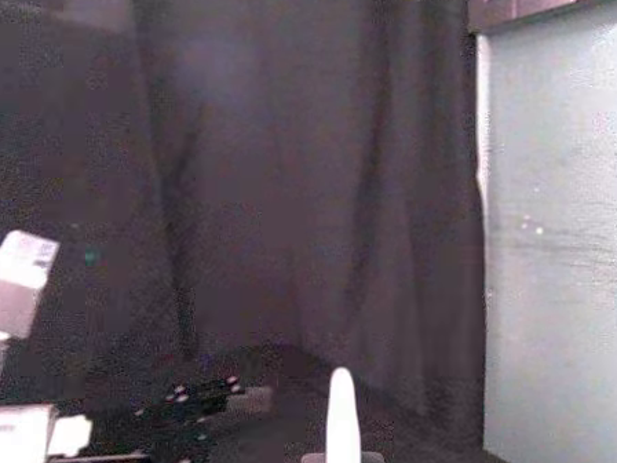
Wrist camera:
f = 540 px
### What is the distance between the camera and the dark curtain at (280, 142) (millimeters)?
771

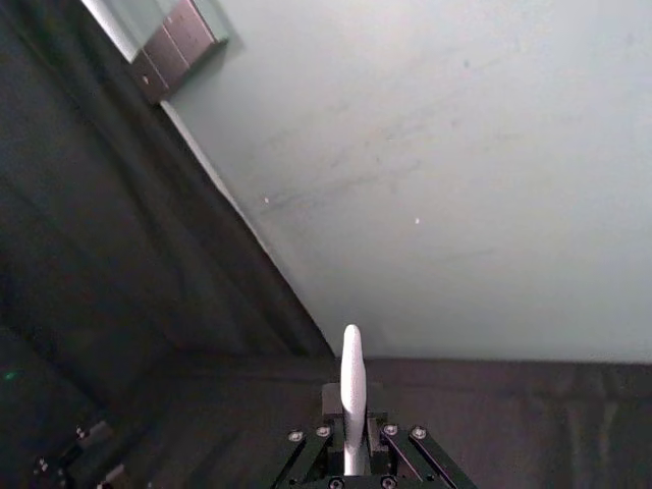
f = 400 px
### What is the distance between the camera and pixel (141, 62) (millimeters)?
777

